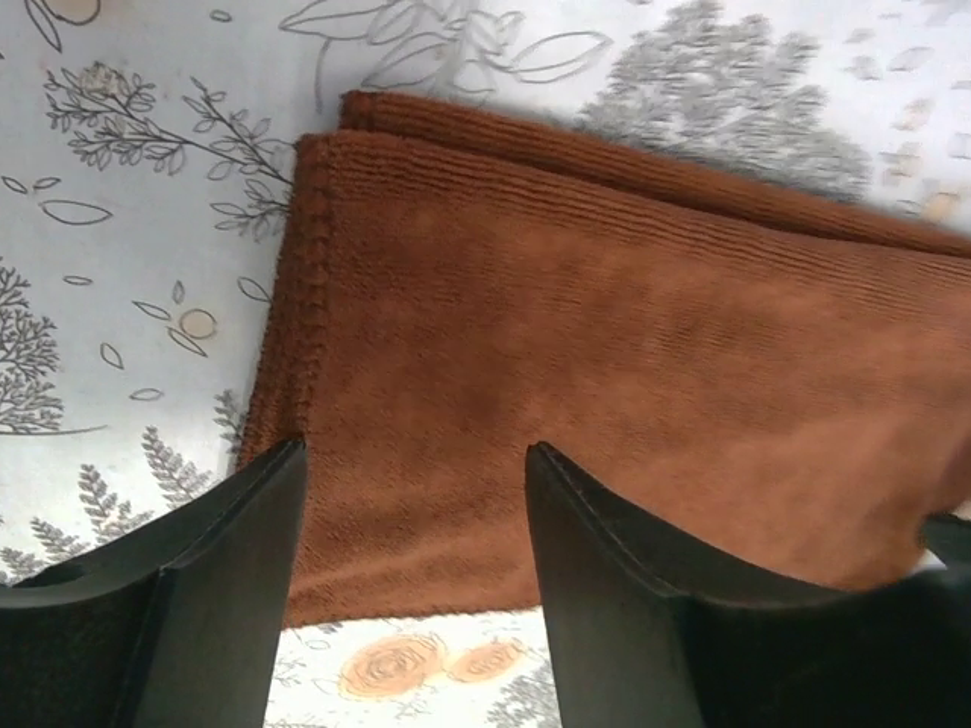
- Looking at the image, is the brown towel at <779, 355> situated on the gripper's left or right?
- That's right.
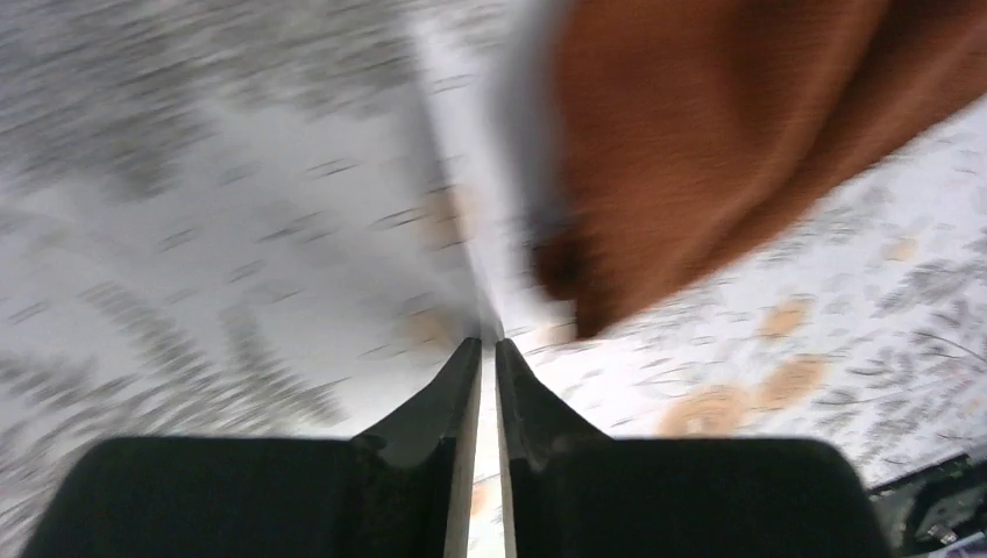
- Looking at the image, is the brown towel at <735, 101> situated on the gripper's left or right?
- That's right.
